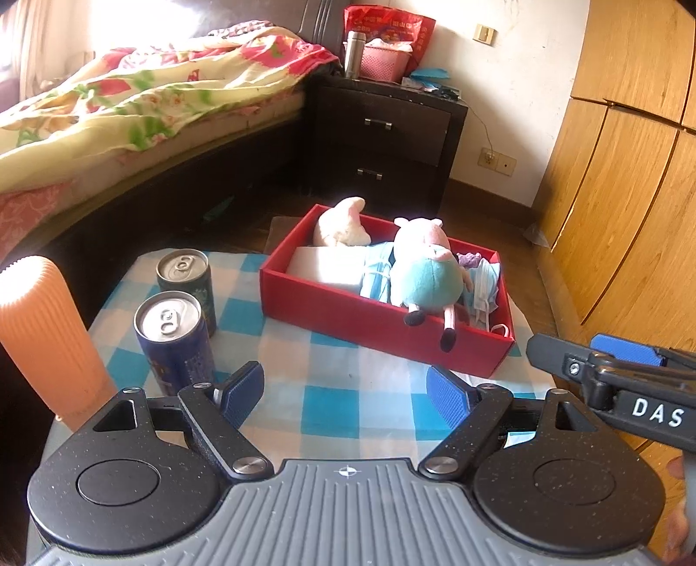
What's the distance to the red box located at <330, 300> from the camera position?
34 centimeters
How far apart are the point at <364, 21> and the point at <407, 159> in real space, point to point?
66 centimeters
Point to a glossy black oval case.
This image doesn't seem to have a glossy black oval case in it.
